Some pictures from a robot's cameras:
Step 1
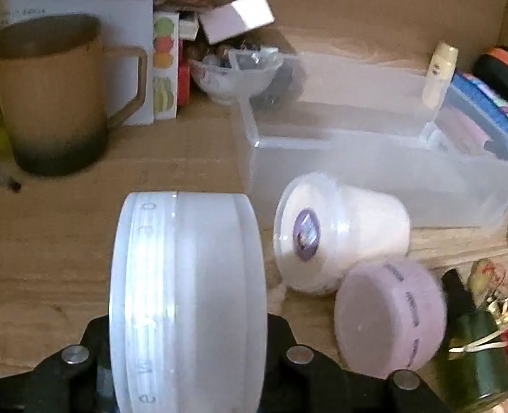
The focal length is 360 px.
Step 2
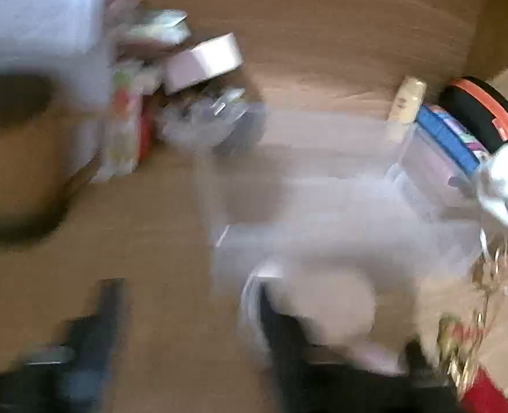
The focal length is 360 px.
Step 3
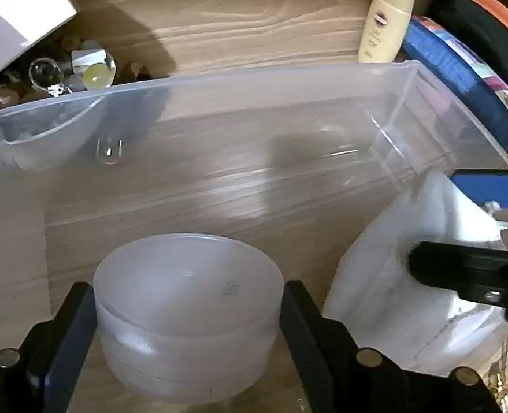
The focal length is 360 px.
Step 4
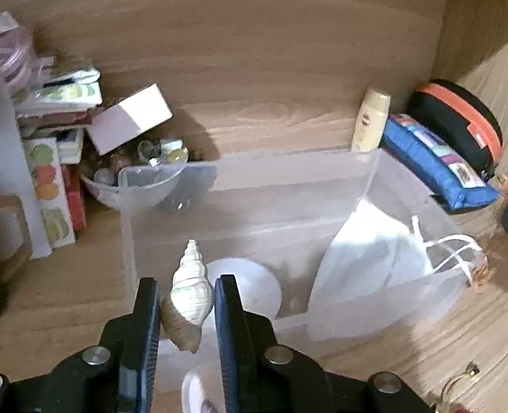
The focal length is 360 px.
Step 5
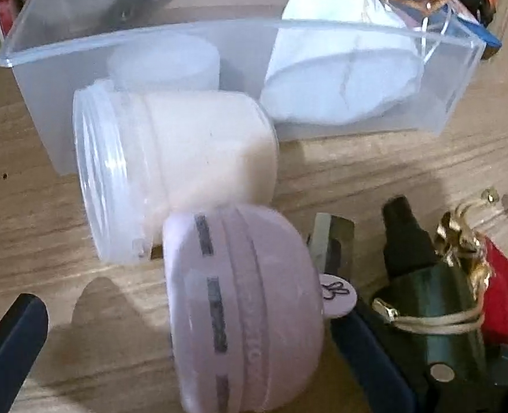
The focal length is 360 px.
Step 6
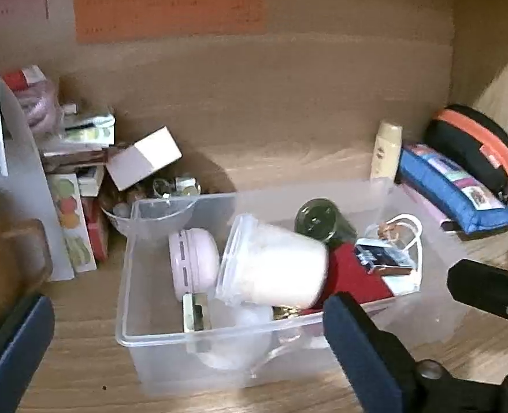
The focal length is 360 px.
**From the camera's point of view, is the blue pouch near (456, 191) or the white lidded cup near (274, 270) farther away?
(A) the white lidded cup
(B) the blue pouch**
(B)

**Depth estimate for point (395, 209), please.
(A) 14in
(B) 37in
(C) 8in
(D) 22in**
(A)

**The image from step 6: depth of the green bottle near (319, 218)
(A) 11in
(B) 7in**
(A)

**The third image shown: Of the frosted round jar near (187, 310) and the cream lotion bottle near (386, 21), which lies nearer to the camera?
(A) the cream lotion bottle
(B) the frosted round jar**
(B)

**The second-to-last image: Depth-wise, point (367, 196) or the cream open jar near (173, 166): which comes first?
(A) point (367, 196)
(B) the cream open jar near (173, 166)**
(B)

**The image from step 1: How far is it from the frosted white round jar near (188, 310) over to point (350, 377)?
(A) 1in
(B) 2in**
(B)

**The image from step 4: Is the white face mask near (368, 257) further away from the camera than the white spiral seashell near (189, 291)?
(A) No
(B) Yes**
(B)

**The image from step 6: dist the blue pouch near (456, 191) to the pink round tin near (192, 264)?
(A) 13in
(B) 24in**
(A)

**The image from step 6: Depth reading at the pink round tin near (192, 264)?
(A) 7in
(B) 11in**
(B)

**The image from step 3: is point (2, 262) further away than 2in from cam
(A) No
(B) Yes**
(B)

